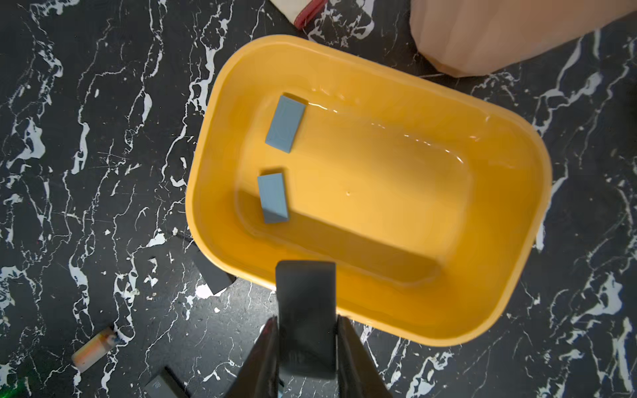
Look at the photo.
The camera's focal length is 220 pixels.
What's the depth of the blue eraser near x=288, y=115 in this frame? Reply in plain English.
Maybe 20.7 centimetres.
Can I get the width of the blue eraser near x=288, y=115? Reply in plain English.
The blue eraser near x=288, y=115: about 2.4 centimetres.
